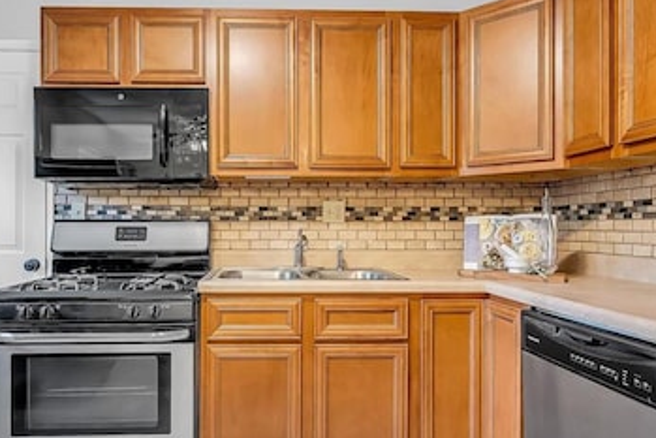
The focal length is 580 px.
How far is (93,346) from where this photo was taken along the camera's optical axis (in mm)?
2087

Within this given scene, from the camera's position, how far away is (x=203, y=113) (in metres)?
2.55

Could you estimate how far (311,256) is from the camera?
2.96 meters

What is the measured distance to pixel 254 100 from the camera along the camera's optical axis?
2604mm

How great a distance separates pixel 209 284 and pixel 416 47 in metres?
1.41

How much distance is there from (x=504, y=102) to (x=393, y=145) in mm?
495

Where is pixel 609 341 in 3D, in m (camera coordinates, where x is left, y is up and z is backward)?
(-0.74, -0.33, -1.59)

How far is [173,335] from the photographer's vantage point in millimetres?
2140

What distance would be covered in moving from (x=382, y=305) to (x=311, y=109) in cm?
94

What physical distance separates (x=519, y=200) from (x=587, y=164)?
81 centimetres

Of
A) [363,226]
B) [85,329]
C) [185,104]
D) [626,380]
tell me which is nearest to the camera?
[626,380]

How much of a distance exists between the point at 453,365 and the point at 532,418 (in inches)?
17.0

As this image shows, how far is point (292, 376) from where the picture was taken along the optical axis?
230 centimetres

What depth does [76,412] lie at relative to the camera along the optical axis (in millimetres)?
2064

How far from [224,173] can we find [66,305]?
0.90 meters

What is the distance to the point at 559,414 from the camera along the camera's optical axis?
1837mm

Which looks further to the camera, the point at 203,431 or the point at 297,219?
the point at 297,219

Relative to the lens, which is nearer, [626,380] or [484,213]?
[626,380]

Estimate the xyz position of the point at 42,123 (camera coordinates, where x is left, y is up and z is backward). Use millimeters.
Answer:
(1257, 420, -2439)

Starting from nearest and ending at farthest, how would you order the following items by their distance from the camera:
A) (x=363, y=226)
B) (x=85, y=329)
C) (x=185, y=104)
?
(x=85, y=329), (x=185, y=104), (x=363, y=226)

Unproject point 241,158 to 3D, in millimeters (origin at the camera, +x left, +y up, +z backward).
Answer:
(398, 269, -2588)

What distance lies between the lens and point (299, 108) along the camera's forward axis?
263 centimetres
